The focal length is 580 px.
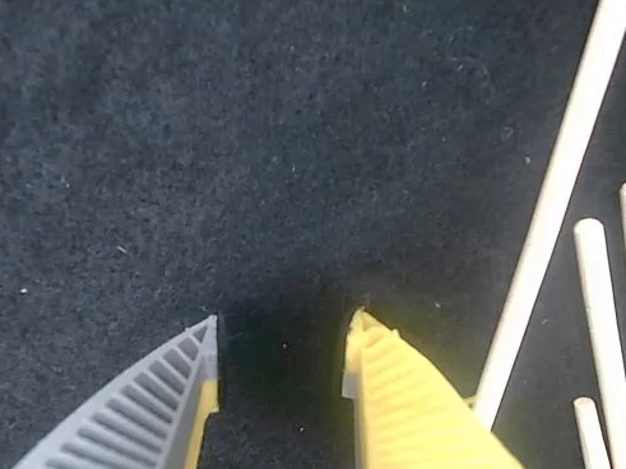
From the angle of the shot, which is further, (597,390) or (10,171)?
(597,390)

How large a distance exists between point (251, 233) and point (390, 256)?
0.101ft

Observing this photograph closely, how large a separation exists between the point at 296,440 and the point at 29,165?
0.086m

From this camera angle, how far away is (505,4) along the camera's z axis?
11.6 centimetres

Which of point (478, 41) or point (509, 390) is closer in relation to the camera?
point (478, 41)

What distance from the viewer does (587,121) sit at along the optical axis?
0.122 meters

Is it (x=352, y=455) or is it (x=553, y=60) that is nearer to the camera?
(x=553, y=60)

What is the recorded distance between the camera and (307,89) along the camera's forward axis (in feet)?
0.383

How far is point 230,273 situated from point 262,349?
0.020m

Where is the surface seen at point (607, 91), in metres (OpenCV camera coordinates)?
(0.060, -0.029, 0.122)

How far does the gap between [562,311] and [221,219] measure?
8.0cm

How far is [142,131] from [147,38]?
0.058 feet

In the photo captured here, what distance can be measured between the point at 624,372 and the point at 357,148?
0.084 meters

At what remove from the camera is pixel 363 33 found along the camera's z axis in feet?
0.377

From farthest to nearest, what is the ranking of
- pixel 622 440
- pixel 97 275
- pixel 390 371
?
pixel 622 440
pixel 97 275
pixel 390 371

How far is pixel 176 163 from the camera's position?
4.67 inches

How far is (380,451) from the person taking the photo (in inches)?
3.32

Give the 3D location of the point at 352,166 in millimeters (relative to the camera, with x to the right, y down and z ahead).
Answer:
(8, -14, 122)

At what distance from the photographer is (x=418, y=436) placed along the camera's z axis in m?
0.087

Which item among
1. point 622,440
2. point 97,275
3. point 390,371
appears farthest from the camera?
point 622,440

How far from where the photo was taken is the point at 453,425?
0.090 meters

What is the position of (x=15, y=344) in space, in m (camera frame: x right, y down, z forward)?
(-0.066, 0.025, 0.126)

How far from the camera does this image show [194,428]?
0.102m
